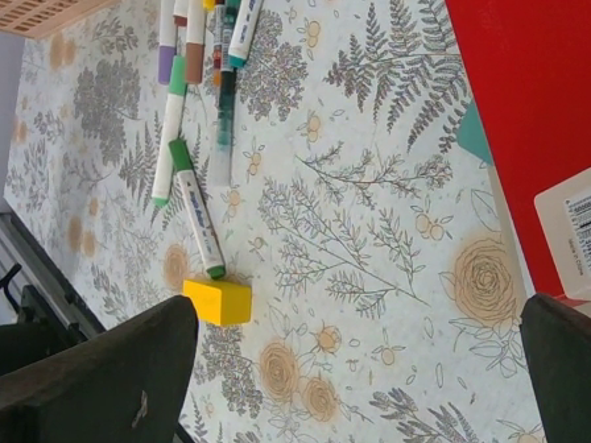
Looking at the point at 519,299 and the point at 60,220, the one further back is the point at 60,220.
The segment joining the point at 60,220 and the point at 515,350 has a length of 570 mm.
Given the point at 534,211 and the point at 45,309, the farther one from the lens is the point at 45,309.
The point at 290,173 lies at roughly 377 mm from the camera.
From where the picture was taken, the point at 515,350 is about 253 mm away.
Seen from the camera, the point at 0,371 lies at a depth of 619 mm.
The direct distance between the point at 519,299 and the point at 0,371 works out to 559 mm.
